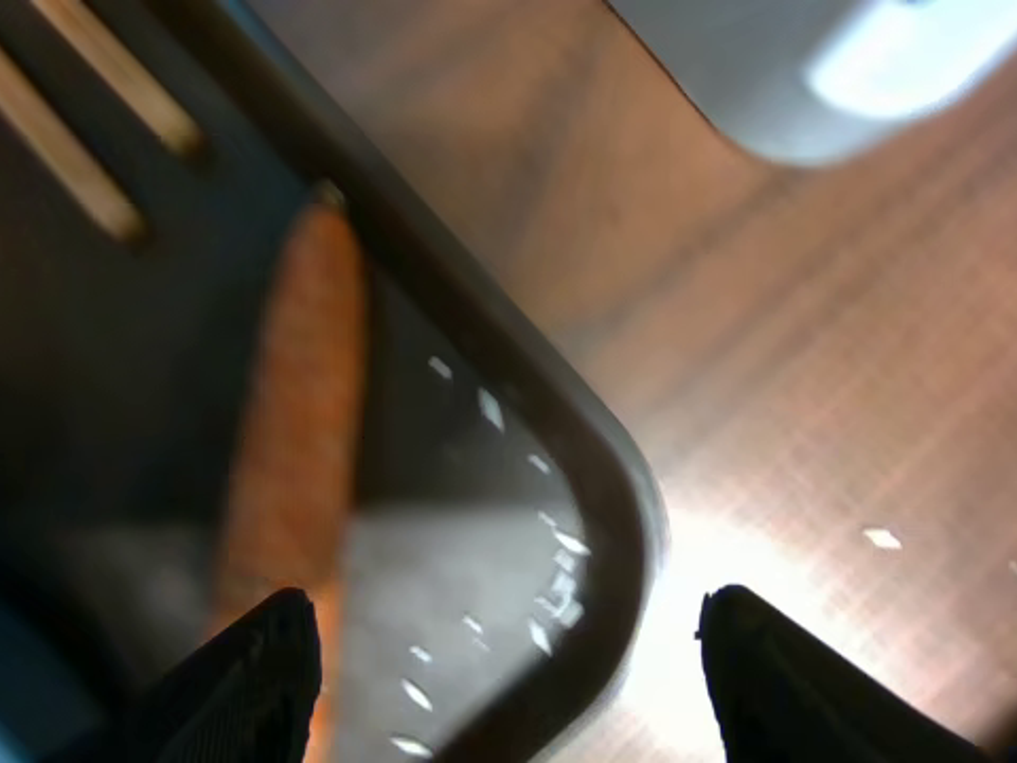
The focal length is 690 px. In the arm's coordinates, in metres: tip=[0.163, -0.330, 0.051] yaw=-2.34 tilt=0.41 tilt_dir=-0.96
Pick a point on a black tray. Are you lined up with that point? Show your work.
Black tray: at (60, 361)
Where the gripper would land: (479, 520)
Gap right in the image ≈ -0.089 m
Gap up in the image ≈ 0.035 m
Image right, in the arm's axes = (cos(yaw), sin(yaw)) = (cos(-2.34), sin(-2.34)) = (-0.696, -0.718)
Image up, in the arm's axes = (-sin(yaw), cos(yaw)) = (0.718, -0.696)
Move = gap right * image right + gap up * image up = -0.089 * (-0.696, -0.718) + 0.035 * (0.718, -0.696) = (0.087, 0.040) m
Target = tip + move = (0.163, -0.330) + (0.087, 0.040) = (0.250, -0.290) m
Length of the move = sqrt(0.087^2 + 0.040^2) = 0.096 m
Lined up (within 0.02 m)? 0.096 >= 0.02, so no
